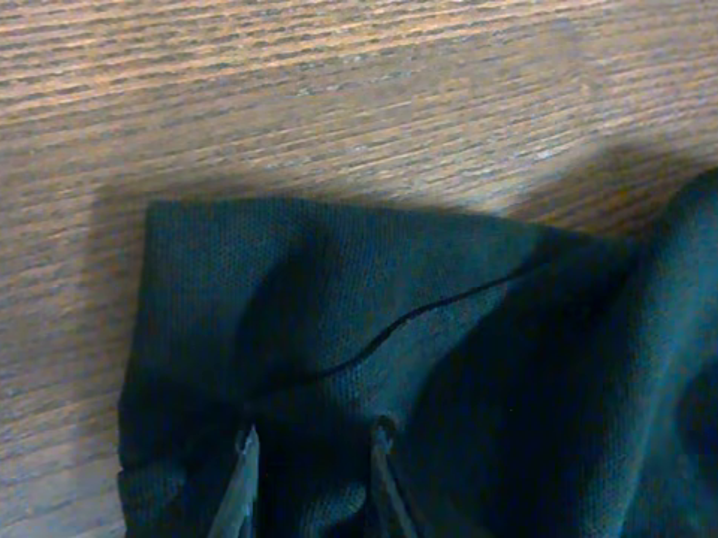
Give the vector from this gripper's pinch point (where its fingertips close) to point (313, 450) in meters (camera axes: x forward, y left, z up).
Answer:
(0.003, 0.000, -0.003)

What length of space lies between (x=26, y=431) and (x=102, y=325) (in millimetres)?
24

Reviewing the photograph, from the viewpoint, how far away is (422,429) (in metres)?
0.112

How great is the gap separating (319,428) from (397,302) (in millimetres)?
31

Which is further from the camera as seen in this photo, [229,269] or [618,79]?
[618,79]

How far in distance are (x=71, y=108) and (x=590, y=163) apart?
122mm

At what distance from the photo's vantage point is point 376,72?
11.0 centimetres

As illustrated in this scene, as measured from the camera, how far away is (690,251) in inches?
4.71

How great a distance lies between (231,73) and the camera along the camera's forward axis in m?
0.098

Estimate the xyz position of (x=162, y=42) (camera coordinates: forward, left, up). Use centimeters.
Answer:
(9.4, 3.9, 4.5)

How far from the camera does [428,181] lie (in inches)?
4.50

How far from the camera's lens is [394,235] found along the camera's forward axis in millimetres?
106

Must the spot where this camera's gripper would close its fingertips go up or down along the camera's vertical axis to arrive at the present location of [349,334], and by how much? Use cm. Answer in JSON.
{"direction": "up", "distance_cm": 2.0}

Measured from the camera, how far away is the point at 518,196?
0.123 m

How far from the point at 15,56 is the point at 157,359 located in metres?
0.063

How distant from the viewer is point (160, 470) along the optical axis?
90 mm

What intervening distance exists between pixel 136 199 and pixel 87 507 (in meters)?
0.060

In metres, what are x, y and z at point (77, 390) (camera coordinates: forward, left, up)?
(0.088, 0.054, -0.023)

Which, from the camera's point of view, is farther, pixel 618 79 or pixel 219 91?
pixel 618 79

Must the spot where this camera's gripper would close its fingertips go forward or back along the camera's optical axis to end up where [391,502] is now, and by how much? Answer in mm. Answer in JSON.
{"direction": "back", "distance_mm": 27}

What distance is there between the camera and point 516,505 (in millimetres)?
106

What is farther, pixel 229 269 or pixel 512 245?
pixel 512 245

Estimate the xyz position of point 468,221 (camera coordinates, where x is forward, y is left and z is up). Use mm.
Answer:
(114, -25, 11)

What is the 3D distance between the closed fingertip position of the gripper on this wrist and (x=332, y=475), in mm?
9

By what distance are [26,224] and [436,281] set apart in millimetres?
84
